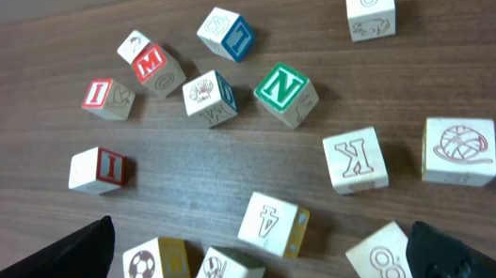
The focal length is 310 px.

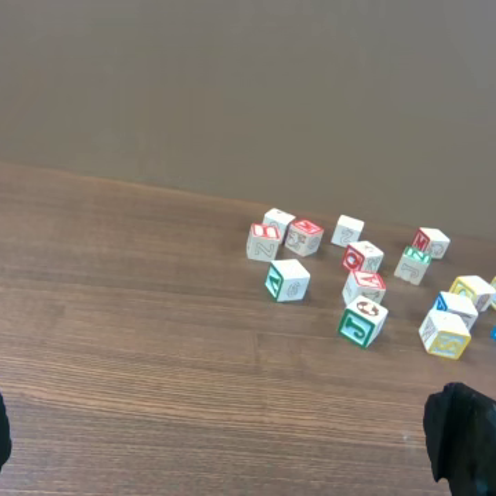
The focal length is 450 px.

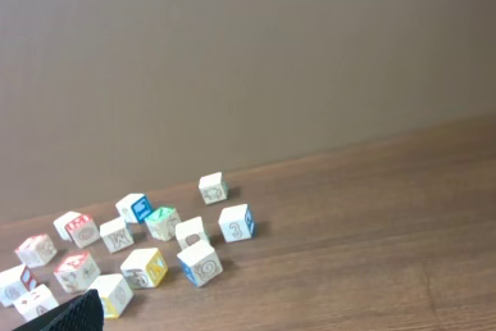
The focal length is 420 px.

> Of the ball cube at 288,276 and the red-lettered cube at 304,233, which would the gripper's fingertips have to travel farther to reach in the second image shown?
red-lettered cube
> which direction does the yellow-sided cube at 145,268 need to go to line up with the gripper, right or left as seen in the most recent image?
right
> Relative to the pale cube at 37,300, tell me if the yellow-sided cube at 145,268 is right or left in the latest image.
right
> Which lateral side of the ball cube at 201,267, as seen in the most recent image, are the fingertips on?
right
